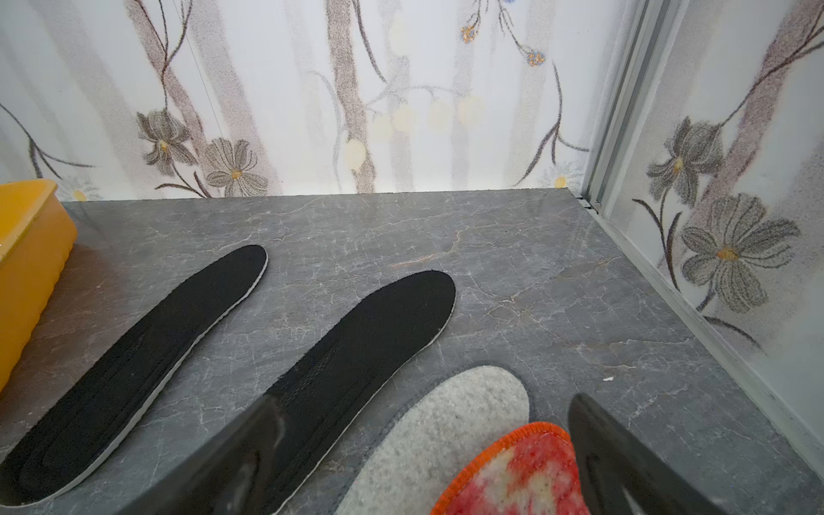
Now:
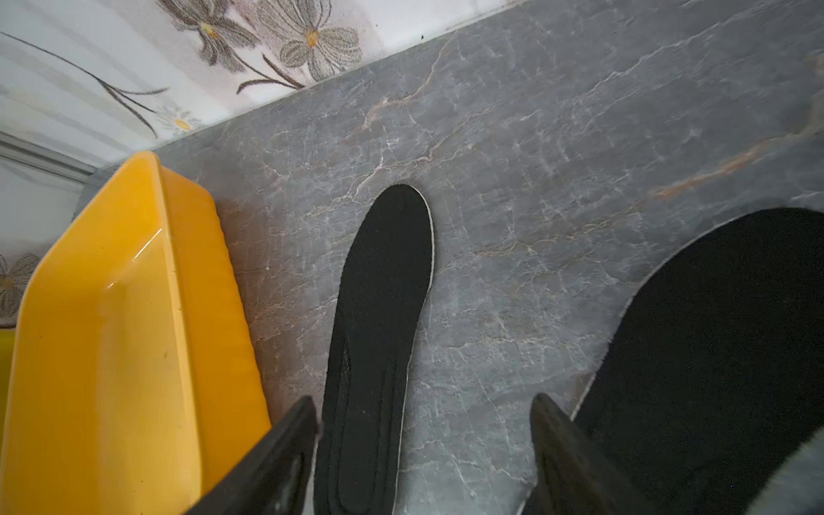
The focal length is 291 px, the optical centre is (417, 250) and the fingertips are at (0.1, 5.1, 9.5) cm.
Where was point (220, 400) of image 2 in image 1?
out of view
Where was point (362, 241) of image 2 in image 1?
[205, 271]
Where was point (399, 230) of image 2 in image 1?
[240, 267]
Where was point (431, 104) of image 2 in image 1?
[296, 218]
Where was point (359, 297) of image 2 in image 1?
[182, 301]
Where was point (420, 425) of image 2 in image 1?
[183, 387]
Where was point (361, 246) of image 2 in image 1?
[203, 274]
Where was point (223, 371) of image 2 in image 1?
out of view
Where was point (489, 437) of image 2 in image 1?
[242, 387]
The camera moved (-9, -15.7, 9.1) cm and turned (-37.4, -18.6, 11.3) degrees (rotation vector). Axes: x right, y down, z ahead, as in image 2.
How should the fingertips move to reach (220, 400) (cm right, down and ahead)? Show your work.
Same point in image 1: out of view, so can't triangulate
Estimated depth ≈ 20.1 cm
Right of the camera ≈ -13.7 cm
Down from the camera ≈ 9.8 cm
Offset = (right, down, depth) - fingertips = (-13.7, 9.8, 20.1) - (0.1, 5.1, 9.5) = (-13.8, 4.7, 10.6) cm
If I closed now, would that point be between the fingertips? no
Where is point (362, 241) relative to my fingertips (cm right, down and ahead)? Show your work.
Same point in image 1: (205, 271)
Lens distortion: small
Without the rotation = (205, 271) rotated by (37.4, 18.6, -11.3) degrees = (299, 108)
Parallax in y = 108 - 241 = -133 px
Pixels from centre = 108 - 250 = -142 px
Depth = (focal length · move down - pixels from centre · move ahead) / parallax = (291 · (-15.7) - (-142) · 9.1) / (-133) = (-4568.7 - (-1292.2)) / (-133) = -3276.5 / (-133) = 24.6 cm
Right of the camera = (x - centre x) · depth / focal length = (362 - 417) · 24.6 / 291 = -4.6 cm
Down from the camera = (y - centre y) · depth / focal length = (241 - 250) · 24.6 / 291 = -0.8 cm
Offset = (right, down, depth) - fingertips = (-4.6, -0.8, 24.6) - (0.1, 5.1, 9.5) = (-4.7, -5.9, 15.1) cm
If I closed now, would that point be between the fingertips? no
